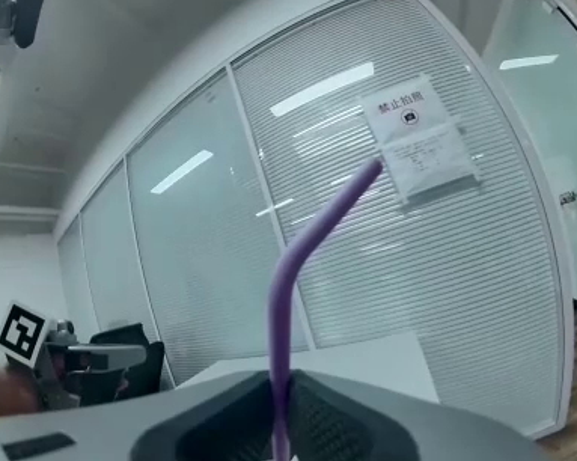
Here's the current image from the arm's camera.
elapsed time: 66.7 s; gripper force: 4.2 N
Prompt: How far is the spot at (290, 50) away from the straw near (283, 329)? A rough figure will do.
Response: 144 cm.

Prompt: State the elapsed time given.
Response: 66.7 s

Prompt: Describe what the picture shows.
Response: A dark gripper holds a bent purple straw upright above a pale surface, with glass partition walls and a posted paper sign behind it.

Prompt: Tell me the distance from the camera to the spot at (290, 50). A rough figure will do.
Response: 110 cm.

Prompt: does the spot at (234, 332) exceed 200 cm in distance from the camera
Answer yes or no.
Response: No.

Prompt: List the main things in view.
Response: Purple straw, dark gripper, glass partitions, paper sign, black-and-white marker, pale table

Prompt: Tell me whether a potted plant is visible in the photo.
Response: No, there is no potted plant in view.

